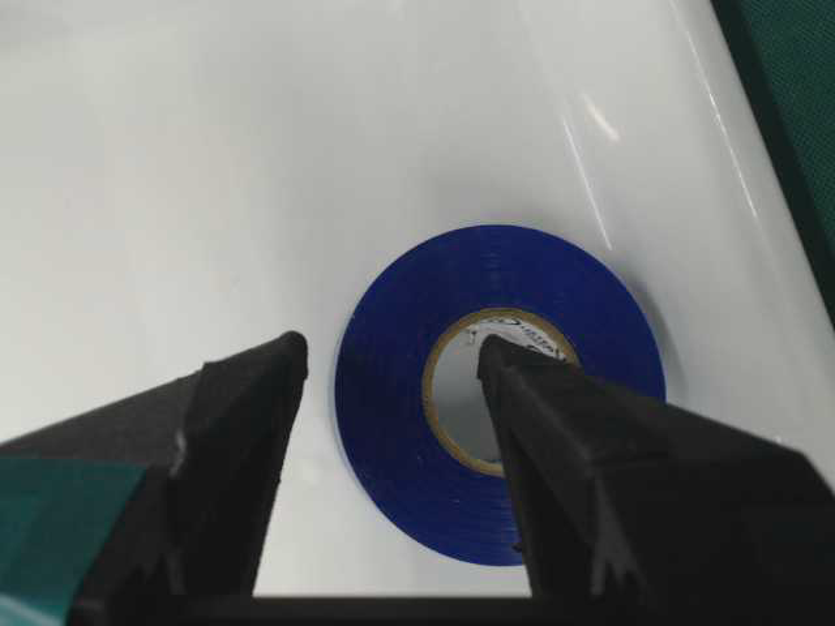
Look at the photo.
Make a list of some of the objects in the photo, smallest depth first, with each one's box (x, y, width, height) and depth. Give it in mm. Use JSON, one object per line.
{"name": "blue electrical tape roll", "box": [335, 226, 330, 339], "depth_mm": 182}
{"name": "white plastic tray", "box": [0, 0, 835, 593], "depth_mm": 202}

